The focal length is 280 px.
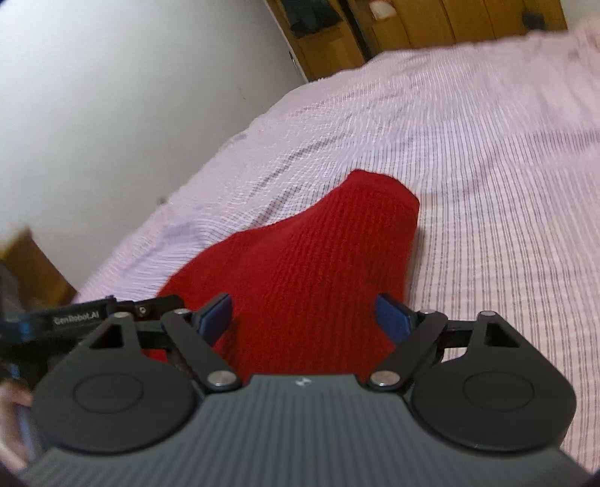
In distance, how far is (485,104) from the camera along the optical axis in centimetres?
40.9

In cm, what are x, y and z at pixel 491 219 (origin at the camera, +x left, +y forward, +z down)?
(-19.0, 24.3, -1.6)

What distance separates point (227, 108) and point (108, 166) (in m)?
1.249

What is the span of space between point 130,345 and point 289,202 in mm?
378

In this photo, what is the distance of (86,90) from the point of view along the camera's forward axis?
1195mm

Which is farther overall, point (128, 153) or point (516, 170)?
point (128, 153)

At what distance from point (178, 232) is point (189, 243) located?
0.195 feet

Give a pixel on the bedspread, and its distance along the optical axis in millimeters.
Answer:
(506, 187), 253 millimeters

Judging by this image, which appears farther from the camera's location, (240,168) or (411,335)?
(240,168)

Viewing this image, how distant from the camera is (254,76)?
2598mm

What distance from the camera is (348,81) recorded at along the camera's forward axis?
3.308 feet

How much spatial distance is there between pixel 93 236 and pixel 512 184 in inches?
75.61

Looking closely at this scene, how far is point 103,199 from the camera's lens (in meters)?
1.432

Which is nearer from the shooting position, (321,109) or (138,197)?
(321,109)

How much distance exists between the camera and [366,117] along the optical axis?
23.69 inches

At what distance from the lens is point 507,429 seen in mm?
33

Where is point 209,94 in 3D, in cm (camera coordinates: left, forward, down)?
(84.8, 213.0, -123.1)

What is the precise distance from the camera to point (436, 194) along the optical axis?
30.4 cm
